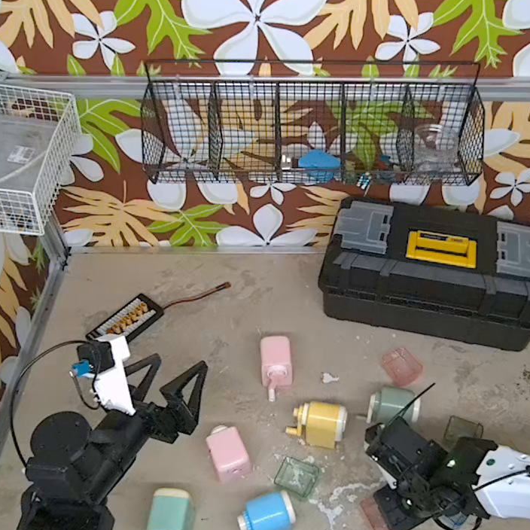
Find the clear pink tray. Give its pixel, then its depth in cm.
(403, 369), 103.5 cm
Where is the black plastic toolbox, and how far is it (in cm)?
(466, 275), 95.4 cm
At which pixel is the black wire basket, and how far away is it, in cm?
(351, 124), 99.2 cm
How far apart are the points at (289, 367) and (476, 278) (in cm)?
35.6
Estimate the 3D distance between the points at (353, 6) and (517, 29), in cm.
27.0
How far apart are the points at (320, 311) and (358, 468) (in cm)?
33.1
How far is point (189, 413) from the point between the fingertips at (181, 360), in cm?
9.0
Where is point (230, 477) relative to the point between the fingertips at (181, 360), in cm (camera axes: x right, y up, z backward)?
4.7, -19.8, -14.3
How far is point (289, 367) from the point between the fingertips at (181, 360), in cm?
28.3
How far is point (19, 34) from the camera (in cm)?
89.4
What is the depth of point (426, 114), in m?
0.975
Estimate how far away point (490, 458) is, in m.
0.609
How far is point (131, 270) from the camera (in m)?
1.212
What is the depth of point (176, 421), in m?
0.654
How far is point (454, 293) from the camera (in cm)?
95.5
